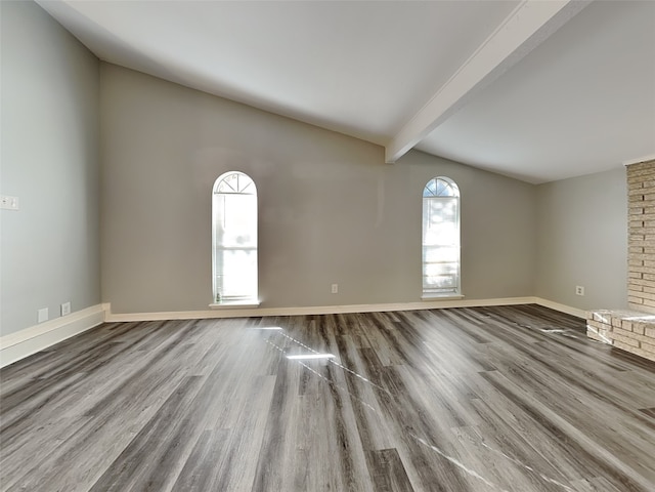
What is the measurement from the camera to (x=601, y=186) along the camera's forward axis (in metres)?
3.33

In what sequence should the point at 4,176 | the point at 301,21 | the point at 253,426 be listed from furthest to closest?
the point at 4,176
the point at 301,21
the point at 253,426

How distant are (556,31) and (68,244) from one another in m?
4.75

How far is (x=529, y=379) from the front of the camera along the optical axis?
1.97m

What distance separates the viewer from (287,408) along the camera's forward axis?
1655 millimetres

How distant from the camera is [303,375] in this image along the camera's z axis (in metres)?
2.05

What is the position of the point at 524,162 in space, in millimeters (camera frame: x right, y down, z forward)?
(2773, -1174, 3480)

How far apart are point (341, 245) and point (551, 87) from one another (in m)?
2.71

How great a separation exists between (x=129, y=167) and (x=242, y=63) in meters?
2.13

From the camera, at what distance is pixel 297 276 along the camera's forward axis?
3662 millimetres

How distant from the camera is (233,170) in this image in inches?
139

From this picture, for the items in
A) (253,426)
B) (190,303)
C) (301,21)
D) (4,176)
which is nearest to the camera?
(253,426)

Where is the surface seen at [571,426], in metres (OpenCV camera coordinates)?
(1.46, 1.08, 1.48)

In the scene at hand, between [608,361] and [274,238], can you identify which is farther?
[274,238]

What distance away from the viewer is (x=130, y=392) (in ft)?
6.02

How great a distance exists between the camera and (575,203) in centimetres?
362

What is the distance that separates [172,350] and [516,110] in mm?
4191

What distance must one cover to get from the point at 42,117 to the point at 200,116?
1.55 meters

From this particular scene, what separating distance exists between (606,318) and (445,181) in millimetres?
2551

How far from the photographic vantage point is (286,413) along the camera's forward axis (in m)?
1.61

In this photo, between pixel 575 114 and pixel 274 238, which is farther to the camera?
pixel 274 238

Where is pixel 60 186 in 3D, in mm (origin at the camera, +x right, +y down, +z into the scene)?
(-2993, -672, 2775)
